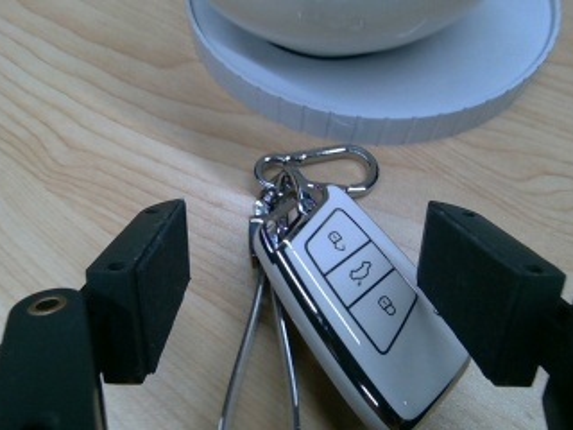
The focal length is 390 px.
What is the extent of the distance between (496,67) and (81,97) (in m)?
0.17

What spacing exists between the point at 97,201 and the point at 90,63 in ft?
0.24

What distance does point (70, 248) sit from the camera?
13.4 cm

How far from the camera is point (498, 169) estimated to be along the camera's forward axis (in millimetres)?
151

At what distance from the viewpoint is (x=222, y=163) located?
151mm

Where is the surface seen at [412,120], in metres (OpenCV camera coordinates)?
(0.047, -0.035, 0.146)

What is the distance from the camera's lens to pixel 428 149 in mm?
155

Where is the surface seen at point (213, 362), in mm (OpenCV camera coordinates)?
(-22, 45, 118)

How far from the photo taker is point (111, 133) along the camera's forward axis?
0.16 meters

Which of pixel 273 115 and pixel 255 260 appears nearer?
pixel 255 260

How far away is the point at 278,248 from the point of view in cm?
10.7

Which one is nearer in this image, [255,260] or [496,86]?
[255,260]

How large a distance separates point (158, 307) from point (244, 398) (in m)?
0.06

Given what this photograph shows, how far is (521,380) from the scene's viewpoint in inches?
2.79

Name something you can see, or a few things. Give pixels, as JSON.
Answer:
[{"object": "silver clip ring", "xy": [317, 167]}]

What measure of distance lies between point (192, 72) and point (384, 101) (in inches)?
3.35

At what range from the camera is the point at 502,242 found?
0.07 m
